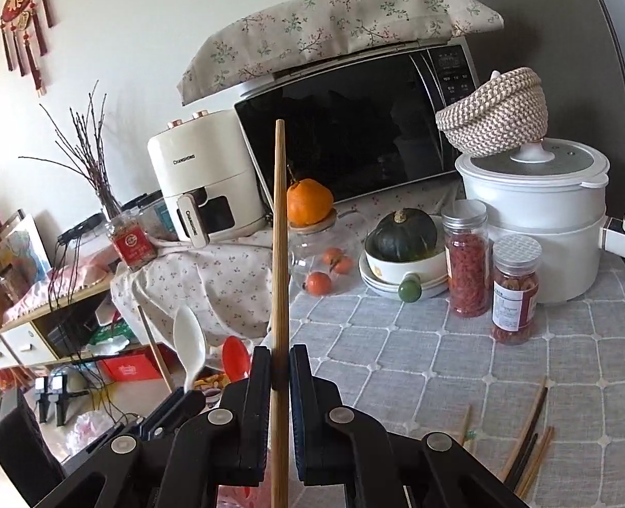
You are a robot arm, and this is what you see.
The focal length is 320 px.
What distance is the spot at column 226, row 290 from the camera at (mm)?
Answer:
666 millimetres
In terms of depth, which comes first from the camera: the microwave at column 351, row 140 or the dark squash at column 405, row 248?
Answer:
The dark squash
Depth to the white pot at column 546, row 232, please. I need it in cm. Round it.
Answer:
29 centimetres
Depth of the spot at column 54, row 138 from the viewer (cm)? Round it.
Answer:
81 centimetres
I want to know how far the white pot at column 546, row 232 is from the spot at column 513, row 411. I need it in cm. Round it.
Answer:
20 centimetres
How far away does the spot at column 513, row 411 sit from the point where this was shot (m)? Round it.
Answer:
0.24 metres
